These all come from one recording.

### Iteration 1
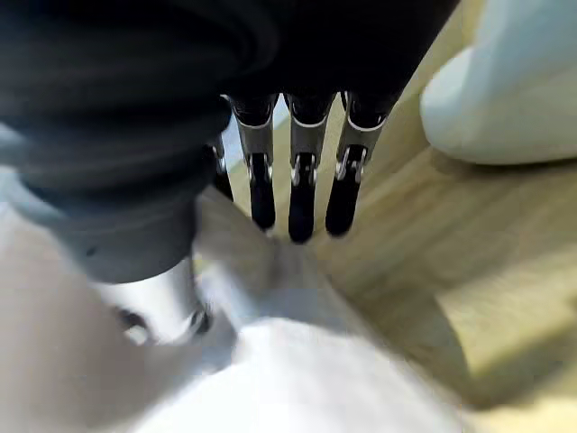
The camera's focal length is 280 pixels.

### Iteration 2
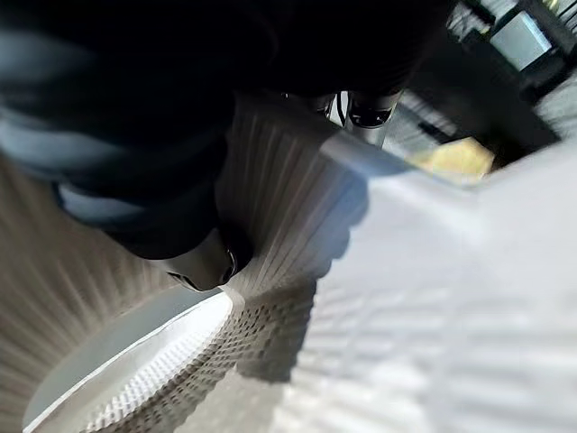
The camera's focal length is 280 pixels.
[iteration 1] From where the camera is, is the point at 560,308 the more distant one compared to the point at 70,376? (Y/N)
N
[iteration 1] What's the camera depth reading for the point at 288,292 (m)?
roughly 0.134 m
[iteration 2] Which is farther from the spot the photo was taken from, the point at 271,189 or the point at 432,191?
the point at 271,189
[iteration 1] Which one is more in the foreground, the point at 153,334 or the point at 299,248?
the point at 153,334
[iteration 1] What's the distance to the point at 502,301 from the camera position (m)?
roughly 0.128 m
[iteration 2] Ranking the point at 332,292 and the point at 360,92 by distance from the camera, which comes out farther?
the point at 360,92
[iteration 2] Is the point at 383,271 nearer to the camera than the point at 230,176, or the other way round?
the point at 383,271
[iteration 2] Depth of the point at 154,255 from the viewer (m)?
roughly 0.075 m
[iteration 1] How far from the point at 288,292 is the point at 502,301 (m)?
roughly 0.096 m
